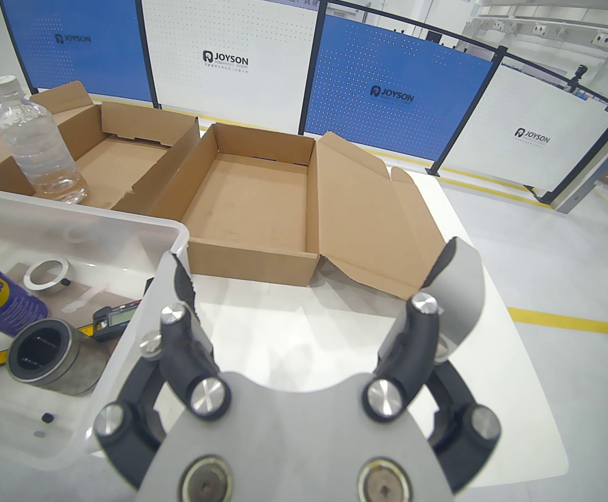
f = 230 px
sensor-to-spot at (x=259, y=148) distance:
490 millimetres
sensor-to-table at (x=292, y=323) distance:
288 millimetres
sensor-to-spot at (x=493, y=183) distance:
2507 millimetres
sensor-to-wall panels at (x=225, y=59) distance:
1880 millimetres
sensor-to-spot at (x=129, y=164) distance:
422 millimetres
